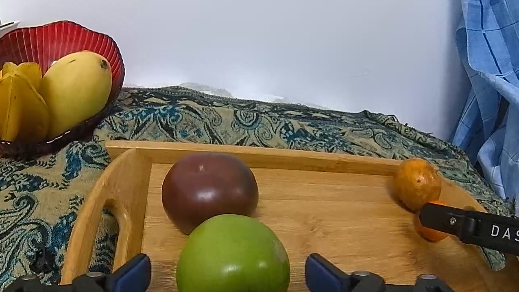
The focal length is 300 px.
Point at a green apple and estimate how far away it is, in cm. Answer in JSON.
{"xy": [233, 285], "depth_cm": 11.9}
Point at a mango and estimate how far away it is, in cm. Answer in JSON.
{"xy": [75, 89], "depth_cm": 26.3}
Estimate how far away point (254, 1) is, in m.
0.448
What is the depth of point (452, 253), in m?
0.223
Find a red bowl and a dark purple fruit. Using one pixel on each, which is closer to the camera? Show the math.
Red bowl: pixel (77, 45), depth ≈ 34.8 cm
Dark purple fruit: pixel (208, 192), depth ≈ 18.7 cm
Compare the depths: 18.7 < 34.8
Closer: dark purple fruit
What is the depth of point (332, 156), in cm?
29.1
